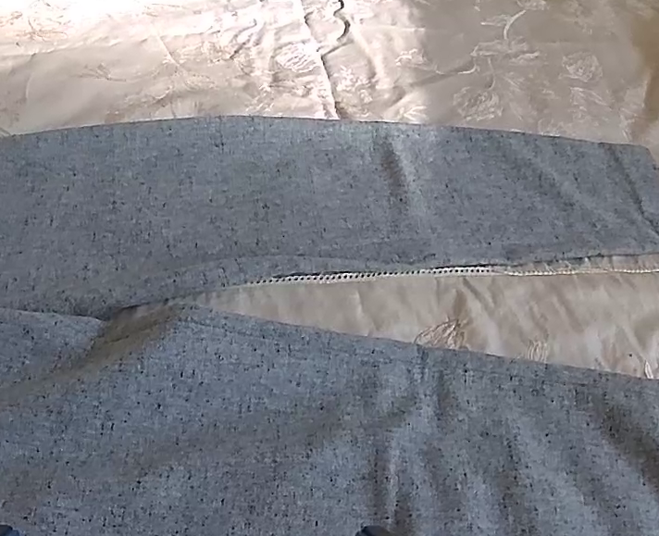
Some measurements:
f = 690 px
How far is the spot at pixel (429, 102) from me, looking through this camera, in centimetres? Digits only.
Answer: 65.7
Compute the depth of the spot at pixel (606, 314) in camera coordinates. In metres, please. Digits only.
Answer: 0.504
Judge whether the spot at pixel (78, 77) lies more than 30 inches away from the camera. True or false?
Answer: false
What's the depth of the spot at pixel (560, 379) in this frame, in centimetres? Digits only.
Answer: 45.0
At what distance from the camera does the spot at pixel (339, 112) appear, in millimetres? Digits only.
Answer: 627
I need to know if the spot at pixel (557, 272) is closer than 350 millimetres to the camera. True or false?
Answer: false
